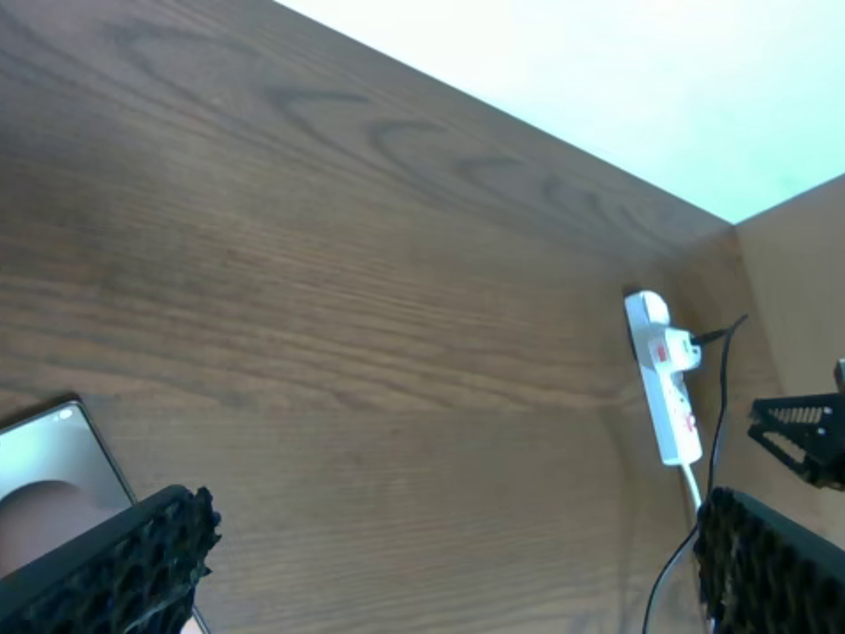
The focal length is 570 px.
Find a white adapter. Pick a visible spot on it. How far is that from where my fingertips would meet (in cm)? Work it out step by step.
Where the fingertips would meet: pixel (452, 520), depth: about 9.5 cm
White adapter: pixel (669, 354), depth: about 65.2 cm
Ahead = object depth - fingertip depth = 65.2 - 9.5 = 55.7 cm
Right of the fingertips: about 24.2 cm
Down from the fingertips: about 0.8 cm
Total distance = sqrt(ahead^2 + right^2 + down^2) = sqrt(55.7^2 + 24.2^2 + 0.8^2) = 60.7 cm
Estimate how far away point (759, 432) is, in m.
0.634
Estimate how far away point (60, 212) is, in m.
0.323
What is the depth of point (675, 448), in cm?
64.5
